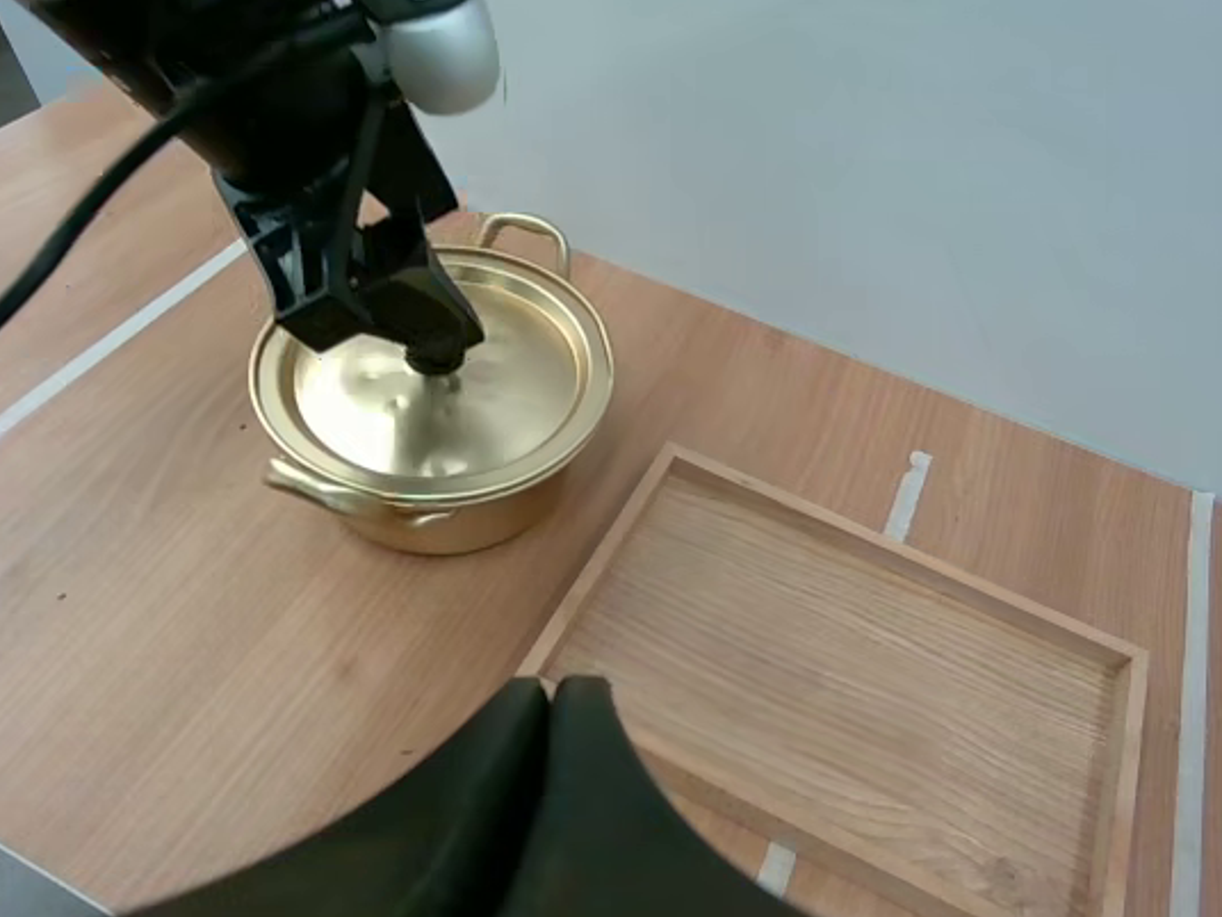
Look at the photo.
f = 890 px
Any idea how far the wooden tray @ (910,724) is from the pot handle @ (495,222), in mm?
About 328mm

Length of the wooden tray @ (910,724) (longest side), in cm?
About 25.8cm

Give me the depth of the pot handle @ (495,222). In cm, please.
About 47.3cm

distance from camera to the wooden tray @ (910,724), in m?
About 0.399m

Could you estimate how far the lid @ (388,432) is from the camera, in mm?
About 390mm

